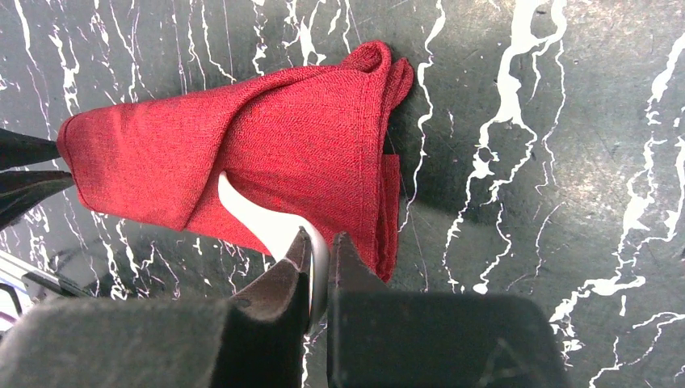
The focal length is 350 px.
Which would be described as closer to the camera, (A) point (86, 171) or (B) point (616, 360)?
(B) point (616, 360)

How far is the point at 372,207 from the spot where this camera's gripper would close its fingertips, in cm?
3.1

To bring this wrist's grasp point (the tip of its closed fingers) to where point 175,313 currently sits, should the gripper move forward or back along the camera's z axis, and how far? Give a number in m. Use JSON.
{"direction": "back", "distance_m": 0.116}

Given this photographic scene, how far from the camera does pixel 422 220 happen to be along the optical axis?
0.192 metres

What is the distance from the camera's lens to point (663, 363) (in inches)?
6.58

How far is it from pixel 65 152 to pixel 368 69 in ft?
0.776

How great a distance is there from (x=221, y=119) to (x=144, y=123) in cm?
7.5

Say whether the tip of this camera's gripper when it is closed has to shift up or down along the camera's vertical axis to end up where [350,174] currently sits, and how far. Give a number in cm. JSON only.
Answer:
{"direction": "up", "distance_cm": 2.9}

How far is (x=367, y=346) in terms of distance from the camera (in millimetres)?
31

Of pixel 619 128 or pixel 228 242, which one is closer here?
pixel 619 128

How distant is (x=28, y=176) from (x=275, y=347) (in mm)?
278

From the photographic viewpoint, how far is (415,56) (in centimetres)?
16.2

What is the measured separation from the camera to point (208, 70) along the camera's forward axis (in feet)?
0.701

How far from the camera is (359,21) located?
16.6 centimetres

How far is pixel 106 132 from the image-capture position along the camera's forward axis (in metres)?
0.237

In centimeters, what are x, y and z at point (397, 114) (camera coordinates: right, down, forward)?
(2.7, -4.2, 17.6)

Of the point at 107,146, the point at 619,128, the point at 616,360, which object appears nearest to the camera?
the point at 619,128

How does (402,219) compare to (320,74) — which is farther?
(402,219)

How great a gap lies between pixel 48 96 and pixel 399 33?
305 mm

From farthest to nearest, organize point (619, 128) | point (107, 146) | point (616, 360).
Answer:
point (107, 146), point (616, 360), point (619, 128)

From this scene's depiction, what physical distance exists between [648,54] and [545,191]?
6.2 centimetres

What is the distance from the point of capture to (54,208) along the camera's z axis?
36.4 cm

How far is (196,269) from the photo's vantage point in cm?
29.7

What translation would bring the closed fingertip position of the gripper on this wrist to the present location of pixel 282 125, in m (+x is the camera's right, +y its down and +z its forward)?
(-0.021, -0.052, 0.020)

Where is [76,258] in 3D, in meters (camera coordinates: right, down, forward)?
(-0.297, 0.067, 0.386)

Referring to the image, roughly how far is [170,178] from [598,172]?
0.754ft

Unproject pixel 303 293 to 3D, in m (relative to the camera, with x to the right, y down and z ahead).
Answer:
(-0.009, 0.022, 0.081)
